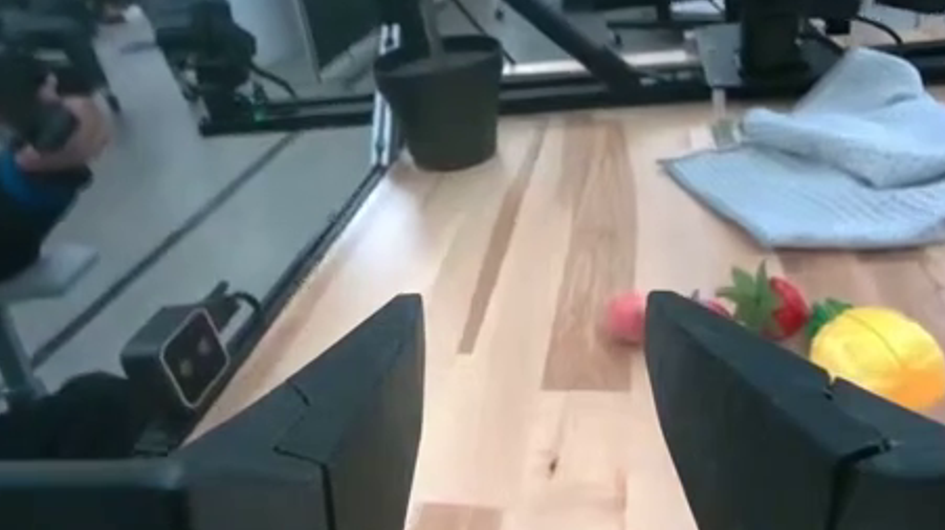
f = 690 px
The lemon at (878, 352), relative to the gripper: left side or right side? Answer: Right.
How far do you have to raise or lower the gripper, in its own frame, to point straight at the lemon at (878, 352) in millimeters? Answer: 104 millimetres down.
